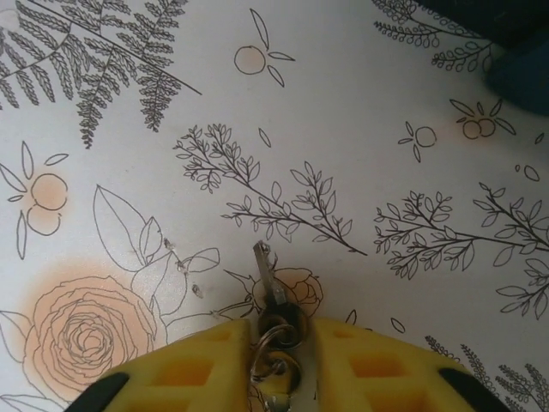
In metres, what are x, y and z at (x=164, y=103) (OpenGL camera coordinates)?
(-0.031, 0.028, -0.092)

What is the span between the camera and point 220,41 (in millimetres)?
91

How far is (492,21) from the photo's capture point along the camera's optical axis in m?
0.084

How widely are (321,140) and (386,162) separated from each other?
0.019 m

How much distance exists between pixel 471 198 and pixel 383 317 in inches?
1.60

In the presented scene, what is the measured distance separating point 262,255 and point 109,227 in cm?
4.4

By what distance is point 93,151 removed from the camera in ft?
0.303

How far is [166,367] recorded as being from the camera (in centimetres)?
7.0

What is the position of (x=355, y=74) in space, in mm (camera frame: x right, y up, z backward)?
(21, 36, -91)

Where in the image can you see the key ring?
(280, 330)

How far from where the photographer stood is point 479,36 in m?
0.090

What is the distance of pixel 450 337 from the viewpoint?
0.093m

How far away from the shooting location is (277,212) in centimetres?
9.2

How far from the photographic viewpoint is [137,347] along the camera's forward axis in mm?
94

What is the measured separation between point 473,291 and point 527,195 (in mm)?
30
